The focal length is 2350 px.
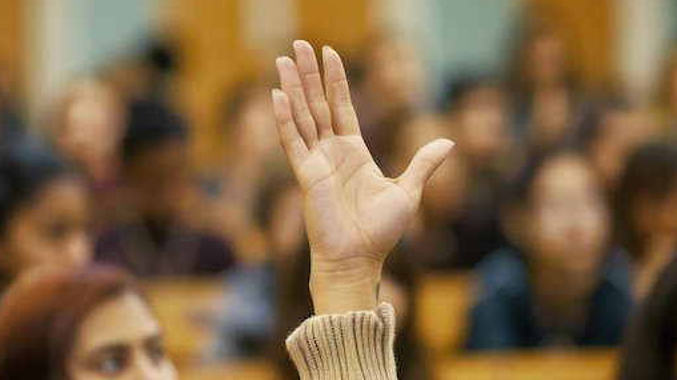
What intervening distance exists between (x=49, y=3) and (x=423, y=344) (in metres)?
10.7

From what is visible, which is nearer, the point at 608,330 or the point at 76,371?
the point at 76,371

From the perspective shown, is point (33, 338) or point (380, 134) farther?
point (380, 134)

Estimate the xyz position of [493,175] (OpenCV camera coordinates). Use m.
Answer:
(0.71, -0.07, 10.83)

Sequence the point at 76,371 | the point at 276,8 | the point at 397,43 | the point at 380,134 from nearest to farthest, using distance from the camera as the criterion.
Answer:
the point at 76,371 → the point at 380,134 → the point at 397,43 → the point at 276,8

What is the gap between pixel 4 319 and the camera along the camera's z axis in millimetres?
4213

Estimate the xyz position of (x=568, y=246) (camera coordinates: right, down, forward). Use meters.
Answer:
(0.70, 0.17, 7.15)

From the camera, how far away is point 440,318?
7530mm

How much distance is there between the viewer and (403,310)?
206 inches

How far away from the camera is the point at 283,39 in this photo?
1496cm

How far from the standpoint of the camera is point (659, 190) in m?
7.58

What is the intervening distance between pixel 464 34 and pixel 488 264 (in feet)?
23.2

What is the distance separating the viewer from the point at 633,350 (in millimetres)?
4368

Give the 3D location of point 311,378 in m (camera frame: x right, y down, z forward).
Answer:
(-0.04, 0.24, 3.02)

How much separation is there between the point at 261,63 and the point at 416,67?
2519 mm

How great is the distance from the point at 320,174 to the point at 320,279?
5.9 inches

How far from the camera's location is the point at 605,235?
7.24 m

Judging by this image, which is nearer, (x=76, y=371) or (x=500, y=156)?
(x=76, y=371)

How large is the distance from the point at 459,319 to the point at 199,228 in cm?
167

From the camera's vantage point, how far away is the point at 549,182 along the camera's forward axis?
7.42 meters

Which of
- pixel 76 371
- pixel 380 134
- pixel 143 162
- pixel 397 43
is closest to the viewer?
pixel 76 371

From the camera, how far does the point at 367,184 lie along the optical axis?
3161 millimetres

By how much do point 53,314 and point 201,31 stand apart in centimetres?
1107
